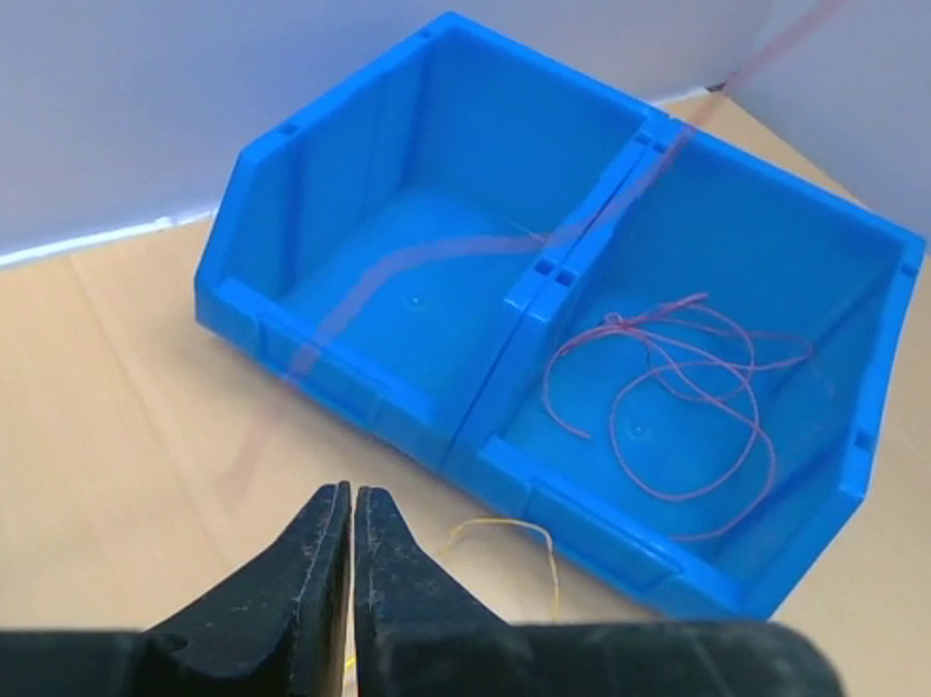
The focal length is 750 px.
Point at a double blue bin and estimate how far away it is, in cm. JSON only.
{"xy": [339, 179], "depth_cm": 42.5}
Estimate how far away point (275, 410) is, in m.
0.399
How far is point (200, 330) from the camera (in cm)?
42.2
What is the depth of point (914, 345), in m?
0.518
